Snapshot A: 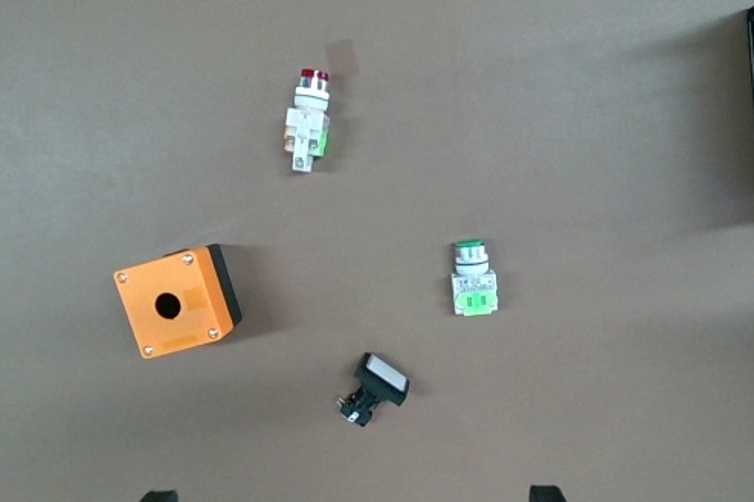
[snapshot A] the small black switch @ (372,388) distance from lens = 51.8cm
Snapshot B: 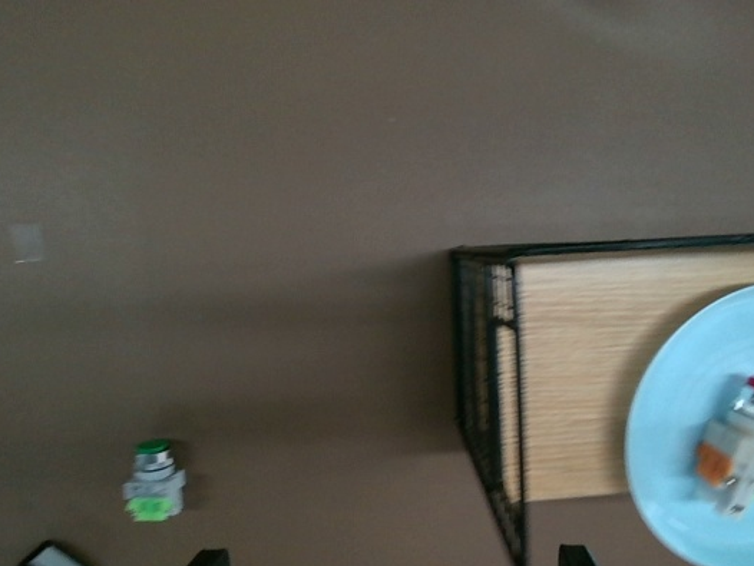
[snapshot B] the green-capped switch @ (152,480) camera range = 46.9cm
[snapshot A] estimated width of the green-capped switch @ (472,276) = 3.7cm
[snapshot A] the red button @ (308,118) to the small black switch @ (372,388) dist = 23.5cm
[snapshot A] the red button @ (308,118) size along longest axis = 8.5cm
